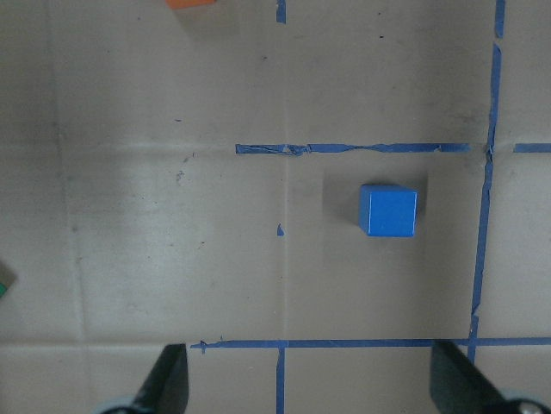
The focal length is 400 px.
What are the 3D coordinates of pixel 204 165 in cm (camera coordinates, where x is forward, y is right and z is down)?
(45.8, -8.3, -4.8)

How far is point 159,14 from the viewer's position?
1.412ft

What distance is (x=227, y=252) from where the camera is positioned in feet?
1.562

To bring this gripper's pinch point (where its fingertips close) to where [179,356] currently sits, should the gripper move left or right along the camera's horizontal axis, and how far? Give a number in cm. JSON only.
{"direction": "left", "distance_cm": 4.5}

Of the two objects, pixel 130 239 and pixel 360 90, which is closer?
pixel 360 90

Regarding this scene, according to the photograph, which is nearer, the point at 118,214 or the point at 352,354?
the point at 118,214

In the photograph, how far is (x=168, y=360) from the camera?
0.430 feet

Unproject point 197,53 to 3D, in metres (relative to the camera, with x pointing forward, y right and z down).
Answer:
(0.437, -0.087, -0.168)

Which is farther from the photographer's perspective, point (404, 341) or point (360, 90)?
point (404, 341)

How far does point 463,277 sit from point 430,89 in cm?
22.5

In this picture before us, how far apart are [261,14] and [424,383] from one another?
0.482 metres

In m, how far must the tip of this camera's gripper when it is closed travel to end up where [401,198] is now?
0.286

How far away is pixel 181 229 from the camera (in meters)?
0.471

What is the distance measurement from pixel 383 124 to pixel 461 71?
102 millimetres

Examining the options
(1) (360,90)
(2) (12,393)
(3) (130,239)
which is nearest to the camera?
(1) (360,90)

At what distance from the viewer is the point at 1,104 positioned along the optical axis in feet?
1.463

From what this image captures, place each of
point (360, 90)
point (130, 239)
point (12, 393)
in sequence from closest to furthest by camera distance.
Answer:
point (360, 90)
point (130, 239)
point (12, 393)

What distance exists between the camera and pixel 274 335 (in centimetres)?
49.4

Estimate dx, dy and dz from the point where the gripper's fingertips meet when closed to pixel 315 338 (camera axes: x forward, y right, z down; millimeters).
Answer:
(335, 35, 105)

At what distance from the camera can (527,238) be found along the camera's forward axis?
474 mm

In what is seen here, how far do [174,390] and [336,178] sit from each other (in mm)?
359

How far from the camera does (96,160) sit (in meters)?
0.457

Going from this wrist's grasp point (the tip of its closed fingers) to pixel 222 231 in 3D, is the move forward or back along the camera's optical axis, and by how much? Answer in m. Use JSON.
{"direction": "forward", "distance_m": 0.312}

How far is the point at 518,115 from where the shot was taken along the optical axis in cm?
45.0

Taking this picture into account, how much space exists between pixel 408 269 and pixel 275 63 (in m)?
0.284

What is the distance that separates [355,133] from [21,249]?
16.36 inches

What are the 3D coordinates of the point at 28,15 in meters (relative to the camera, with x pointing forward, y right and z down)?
(0.430, -0.269, -0.207)
